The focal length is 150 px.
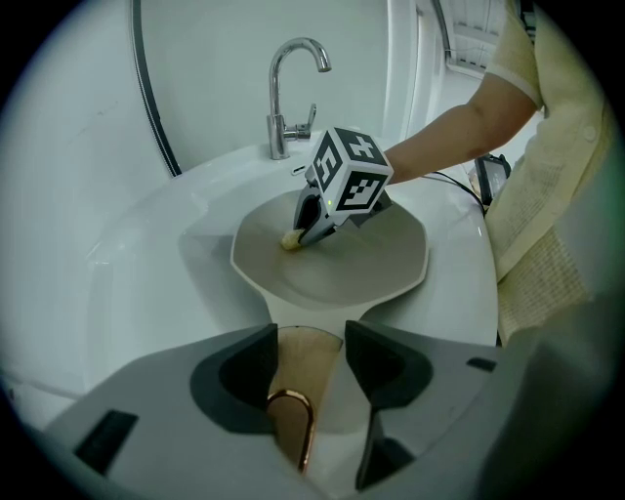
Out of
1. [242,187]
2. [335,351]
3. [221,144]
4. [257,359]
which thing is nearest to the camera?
[257,359]

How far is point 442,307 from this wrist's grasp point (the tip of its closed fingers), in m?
0.12

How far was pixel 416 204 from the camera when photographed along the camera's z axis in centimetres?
34.7

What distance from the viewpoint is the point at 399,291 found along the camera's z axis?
0.14 meters

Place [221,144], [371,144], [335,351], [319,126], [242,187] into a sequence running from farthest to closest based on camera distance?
[319,126], [221,144], [242,187], [371,144], [335,351]

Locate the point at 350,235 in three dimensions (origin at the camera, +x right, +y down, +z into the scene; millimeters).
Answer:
(79, -30, 307)

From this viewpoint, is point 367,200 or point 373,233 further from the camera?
point 373,233

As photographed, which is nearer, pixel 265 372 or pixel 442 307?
pixel 265 372

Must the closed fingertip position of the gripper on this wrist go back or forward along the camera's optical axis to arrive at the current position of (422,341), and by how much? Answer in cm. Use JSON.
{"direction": "back", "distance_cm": 5.8}

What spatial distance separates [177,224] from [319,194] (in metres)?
0.25

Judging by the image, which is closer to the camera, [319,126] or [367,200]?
[367,200]

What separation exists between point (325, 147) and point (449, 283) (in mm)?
204

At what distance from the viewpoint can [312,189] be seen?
0.23 m

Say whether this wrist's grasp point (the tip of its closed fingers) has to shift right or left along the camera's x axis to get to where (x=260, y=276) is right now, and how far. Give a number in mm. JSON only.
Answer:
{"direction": "left", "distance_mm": 74}

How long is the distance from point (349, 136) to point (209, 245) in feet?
0.87

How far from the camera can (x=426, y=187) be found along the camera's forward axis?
36.5 centimetres

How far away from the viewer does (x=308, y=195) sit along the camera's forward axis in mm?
243

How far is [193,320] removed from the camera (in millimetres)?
111

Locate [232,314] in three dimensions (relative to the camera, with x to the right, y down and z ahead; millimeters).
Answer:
(-76, 62, 124)

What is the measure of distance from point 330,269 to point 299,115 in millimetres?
595

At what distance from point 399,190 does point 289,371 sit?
493mm

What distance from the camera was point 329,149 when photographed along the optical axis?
0.452 ft

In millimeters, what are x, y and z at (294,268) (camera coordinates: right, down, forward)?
(-33, 33, 261)

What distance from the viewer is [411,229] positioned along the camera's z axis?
0.697 feet

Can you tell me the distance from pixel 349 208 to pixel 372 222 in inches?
5.48

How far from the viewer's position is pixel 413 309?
4.85 inches

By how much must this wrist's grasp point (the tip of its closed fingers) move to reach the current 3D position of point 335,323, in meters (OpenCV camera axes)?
(0.011, 0.008, 0.004)
